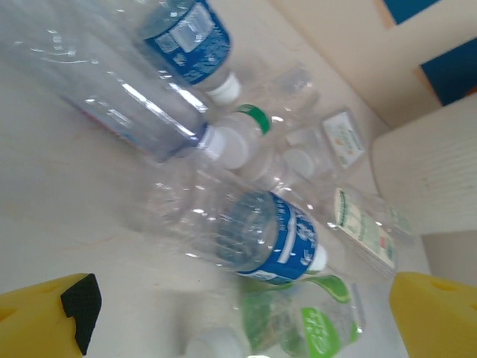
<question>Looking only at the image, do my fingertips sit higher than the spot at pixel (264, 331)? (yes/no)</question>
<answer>yes</answer>
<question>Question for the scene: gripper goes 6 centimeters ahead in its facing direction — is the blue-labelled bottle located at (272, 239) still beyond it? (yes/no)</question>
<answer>yes</answer>
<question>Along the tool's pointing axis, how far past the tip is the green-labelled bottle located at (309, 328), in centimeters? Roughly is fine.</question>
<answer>about 6 centimeters</answer>
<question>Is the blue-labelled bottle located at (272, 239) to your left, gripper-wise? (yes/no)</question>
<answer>no</answer>
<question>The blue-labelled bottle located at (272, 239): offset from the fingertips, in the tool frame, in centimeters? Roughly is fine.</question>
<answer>right: 2 centimeters, down: 5 centimeters, forward: 9 centimeters</answer>
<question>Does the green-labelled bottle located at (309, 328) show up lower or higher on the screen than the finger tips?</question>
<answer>lower</answer>
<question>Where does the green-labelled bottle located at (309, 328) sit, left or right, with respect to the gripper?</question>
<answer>right</answer>
